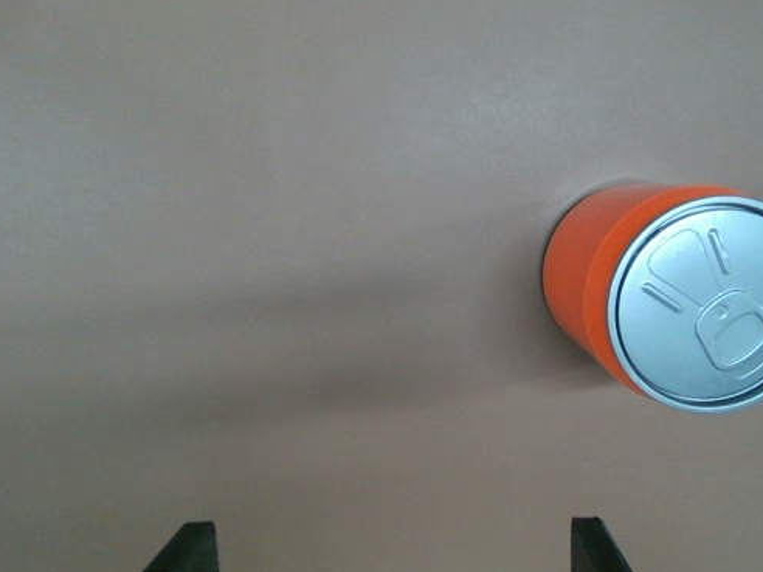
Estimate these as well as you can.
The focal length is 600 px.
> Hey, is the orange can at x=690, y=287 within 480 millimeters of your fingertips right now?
Yes.
